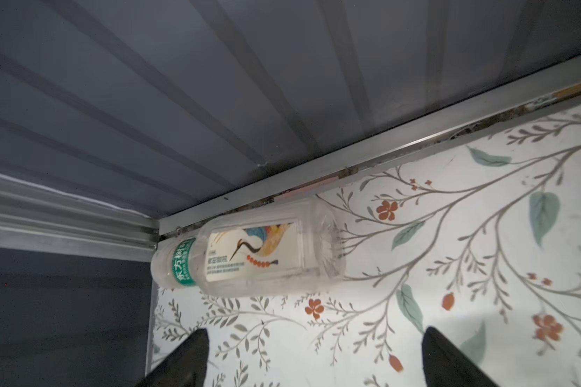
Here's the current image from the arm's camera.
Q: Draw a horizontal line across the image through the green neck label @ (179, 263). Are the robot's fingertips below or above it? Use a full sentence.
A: The robot's fingertips appear below the green neck label @ (179, 263) in the image.
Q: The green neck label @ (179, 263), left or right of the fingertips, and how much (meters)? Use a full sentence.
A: The lateral offset of the green neck label @ (179, 263) from the gripper fingertips is 0.107 meters left.
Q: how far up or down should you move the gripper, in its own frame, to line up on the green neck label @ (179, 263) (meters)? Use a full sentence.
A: For the arm to point straight at the green neck label @ (179, 263), its up/down shift in the end effector's frame is 0.036 meters down.
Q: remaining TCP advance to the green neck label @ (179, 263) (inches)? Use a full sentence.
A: The axial distance from the jaws to the green neck label @ (179, 263) is 3.6 inches.
